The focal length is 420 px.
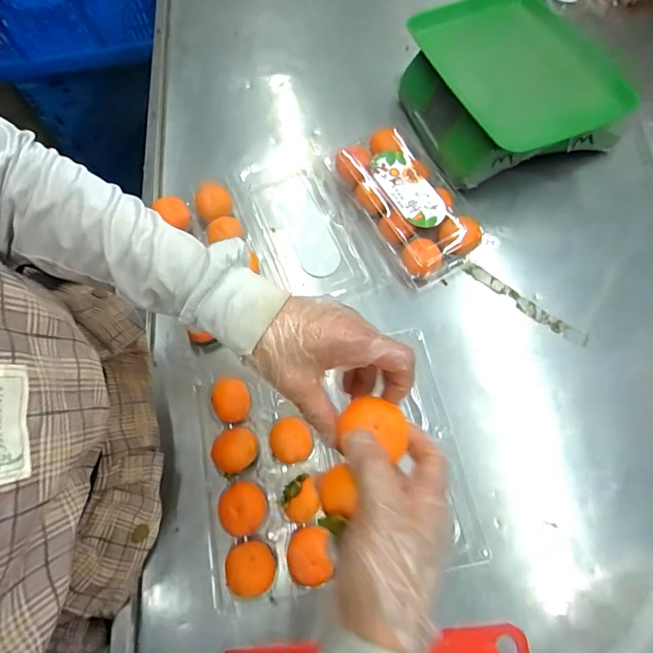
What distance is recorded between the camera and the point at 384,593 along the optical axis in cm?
24.0

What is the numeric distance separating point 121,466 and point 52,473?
0.168 m

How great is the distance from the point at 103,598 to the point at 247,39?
2.962 feet

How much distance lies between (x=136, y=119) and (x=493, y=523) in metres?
1.302

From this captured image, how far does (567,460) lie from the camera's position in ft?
1.784

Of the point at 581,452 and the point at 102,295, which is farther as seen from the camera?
the point at 581,452

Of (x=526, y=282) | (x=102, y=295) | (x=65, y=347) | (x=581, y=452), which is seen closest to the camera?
(x=65, y=347)

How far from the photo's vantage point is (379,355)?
0.996 ft

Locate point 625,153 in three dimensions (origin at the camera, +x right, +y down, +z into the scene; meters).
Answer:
(0.470, -0.276, 0.665)

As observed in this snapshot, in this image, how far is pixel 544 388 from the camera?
56.8 cm

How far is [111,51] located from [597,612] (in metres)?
1.418

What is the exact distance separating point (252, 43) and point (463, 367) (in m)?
0.725

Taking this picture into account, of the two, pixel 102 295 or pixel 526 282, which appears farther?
pixel 526 282

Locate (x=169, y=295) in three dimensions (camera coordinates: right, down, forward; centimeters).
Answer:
(-11.6, -2.4, 30.7)

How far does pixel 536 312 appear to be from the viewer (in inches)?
23.39

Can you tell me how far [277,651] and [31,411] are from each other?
40.2cm

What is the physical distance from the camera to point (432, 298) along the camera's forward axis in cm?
59.3

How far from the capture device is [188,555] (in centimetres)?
65.1

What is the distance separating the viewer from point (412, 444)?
1.098ft

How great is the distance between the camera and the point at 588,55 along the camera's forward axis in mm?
664

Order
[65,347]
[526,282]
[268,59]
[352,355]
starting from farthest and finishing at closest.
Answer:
[268,59] > [526,282] > [352,355] > [65,347]

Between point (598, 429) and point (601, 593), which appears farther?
point (598, 429)

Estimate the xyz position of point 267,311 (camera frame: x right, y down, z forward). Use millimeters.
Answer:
(-43, -12, 303)
